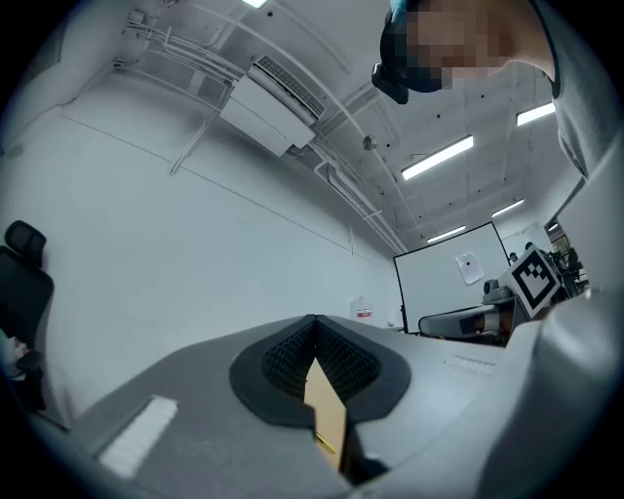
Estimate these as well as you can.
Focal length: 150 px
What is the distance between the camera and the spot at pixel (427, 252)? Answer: About 132.1 centimeters
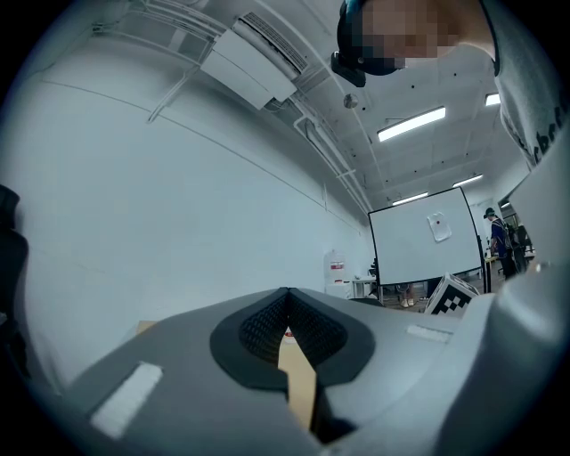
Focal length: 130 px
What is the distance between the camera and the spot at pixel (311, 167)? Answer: About 220.4 centimeters
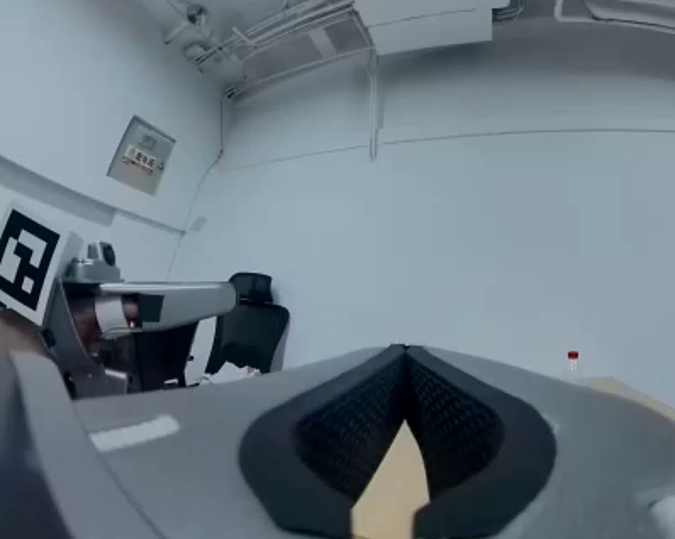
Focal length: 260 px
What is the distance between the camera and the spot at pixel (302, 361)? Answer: About 154.7 centimeters
